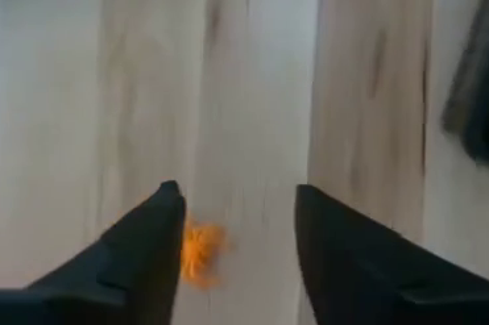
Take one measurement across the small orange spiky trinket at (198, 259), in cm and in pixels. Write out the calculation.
Physical span ~ 2.4 cm
Edges: (193, 284), (206, 225)
Span in the image = sqrt((206 - 193)**2 + (284 - 225)**2) = 60 px
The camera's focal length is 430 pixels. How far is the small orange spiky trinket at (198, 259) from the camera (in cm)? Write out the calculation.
Distance = focal length * physical span / span in the image = 430 * 2.4 / 60 = 17.2 cm
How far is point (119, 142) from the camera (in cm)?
17.3
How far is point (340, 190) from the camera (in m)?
0.163
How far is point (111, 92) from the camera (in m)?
0.175
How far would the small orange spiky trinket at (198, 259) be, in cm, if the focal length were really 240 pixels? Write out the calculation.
Distance = focal length * physical span / span in the image = 240 * 2.4 / 60 = 9.6 cm
